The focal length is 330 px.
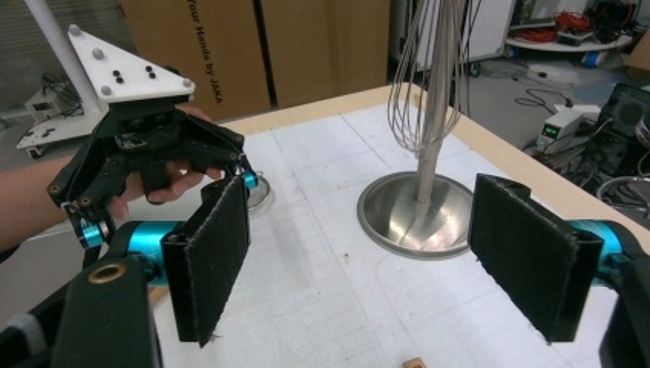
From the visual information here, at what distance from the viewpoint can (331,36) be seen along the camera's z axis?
1.871 meters

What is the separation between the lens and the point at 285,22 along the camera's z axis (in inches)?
69.12

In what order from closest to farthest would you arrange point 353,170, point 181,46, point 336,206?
point 336,206
point 353,170
point 181,46

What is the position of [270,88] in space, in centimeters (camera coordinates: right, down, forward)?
(-33.2, -59.1, 204.6)

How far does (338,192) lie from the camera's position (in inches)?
16.98

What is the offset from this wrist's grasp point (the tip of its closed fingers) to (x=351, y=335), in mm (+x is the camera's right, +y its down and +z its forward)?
(14, 119, 167)

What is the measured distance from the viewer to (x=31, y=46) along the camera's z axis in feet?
6.864

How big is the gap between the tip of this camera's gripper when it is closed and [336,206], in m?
0.299

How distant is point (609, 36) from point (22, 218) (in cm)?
305.4

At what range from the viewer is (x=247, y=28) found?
1.736 meters

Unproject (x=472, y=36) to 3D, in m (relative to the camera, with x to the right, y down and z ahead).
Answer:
(0.951, -0.951, 2.121)

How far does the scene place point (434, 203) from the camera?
389 millimetres

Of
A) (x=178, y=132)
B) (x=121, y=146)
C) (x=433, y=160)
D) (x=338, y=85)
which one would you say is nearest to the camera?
(x=121, y=146)

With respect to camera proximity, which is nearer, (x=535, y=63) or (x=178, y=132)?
(x=178, y=132)

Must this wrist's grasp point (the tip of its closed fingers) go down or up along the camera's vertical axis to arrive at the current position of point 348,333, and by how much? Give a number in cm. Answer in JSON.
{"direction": "down", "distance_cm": 11.8}

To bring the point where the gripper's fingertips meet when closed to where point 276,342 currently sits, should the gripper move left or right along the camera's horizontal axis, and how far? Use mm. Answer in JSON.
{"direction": "left", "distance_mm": 49}

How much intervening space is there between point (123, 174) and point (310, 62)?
1.800 meters

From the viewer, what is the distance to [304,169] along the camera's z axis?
475 millimetres

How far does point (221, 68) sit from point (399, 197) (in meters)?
1.674

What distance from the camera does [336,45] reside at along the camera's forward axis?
1.909m

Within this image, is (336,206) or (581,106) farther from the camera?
(581,106)

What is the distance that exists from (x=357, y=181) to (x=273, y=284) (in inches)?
7.15

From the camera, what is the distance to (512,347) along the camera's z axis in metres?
0.257

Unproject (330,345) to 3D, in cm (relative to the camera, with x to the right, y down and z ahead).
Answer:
(0.5, 13.3, 27.4)

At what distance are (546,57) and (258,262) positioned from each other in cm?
277.5

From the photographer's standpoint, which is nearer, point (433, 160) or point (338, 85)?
point (433, 160)

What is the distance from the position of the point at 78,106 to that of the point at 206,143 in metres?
2.273
